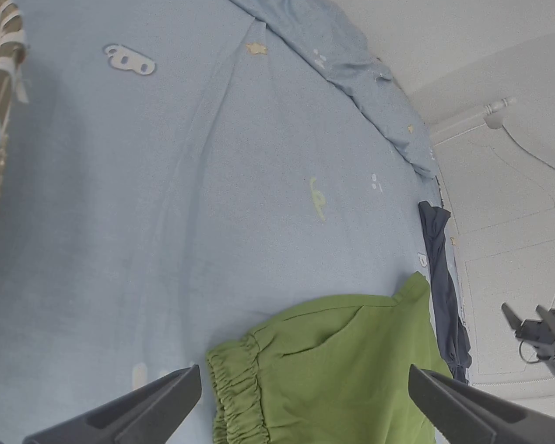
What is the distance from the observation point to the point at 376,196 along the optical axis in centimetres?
38.5

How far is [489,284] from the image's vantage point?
670 mm

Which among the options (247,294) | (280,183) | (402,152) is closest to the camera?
(247,294)

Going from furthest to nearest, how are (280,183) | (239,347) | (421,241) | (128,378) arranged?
1. (421,241)
2. (280,183)
3. (239,347)
4. (128,378)

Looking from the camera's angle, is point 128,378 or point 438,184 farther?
point 438,184

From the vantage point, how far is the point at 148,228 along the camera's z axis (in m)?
0.13

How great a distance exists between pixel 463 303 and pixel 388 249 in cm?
76.7

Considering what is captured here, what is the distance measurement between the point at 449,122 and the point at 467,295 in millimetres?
956

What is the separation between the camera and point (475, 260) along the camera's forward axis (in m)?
0.75

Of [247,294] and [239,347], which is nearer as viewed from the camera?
[239,347]

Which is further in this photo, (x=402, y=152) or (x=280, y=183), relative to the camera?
(x=402, y=152)

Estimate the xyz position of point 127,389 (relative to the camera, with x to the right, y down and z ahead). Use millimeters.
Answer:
(-84, 84, 90)

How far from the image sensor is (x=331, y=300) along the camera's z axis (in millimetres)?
205

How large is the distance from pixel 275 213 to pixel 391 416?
0.21 m

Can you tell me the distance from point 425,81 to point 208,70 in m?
1.78

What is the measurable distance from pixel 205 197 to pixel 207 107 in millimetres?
93

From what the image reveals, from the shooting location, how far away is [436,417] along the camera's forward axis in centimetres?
5.1

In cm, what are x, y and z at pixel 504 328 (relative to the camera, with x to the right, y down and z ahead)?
(88.2, 38.2, 55.8)

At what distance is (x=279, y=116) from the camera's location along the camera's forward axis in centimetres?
26.8

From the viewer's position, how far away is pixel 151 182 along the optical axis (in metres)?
0.14

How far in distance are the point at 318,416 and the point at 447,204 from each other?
115.7cm

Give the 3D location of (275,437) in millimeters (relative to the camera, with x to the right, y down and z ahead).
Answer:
(-6, 139, 108)

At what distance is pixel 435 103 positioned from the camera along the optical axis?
4.065 ft
